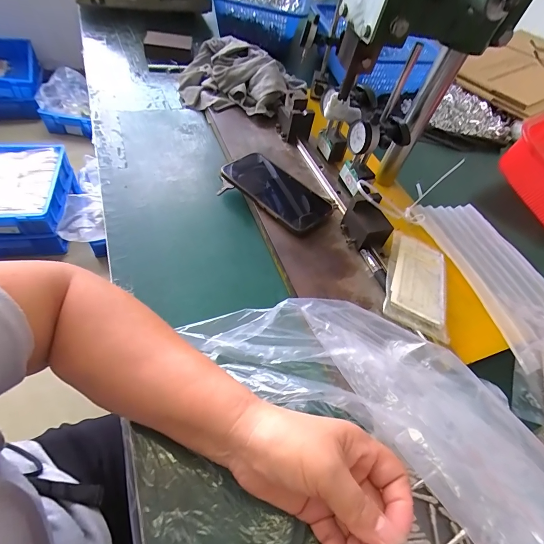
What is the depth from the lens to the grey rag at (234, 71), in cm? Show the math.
Edge pixels: (178, 76), (307, 90)
Actual size parallel to the image plane ≈ 24.4 cm
Size in the image = sqrt((307 - 178)^2 + (90 - 76)^2) = 130 px
Focal length ≈ 330 px
Depth = focal length * actual size / size in the image = 330 * 24.4 / 130 = 61.9 cm
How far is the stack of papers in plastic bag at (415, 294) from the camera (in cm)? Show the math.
Edge pixels: (394, 230), (448, 344)
Actual size parallel to the image plane ≈ 15.0 cm
Size in the image = sqrt((448 - 394)^2 + (344 - 230)^2) = 126 px
Depth = focal length * actual size / size in the image = 330 * 15.0 / 126 = 39.3 cm
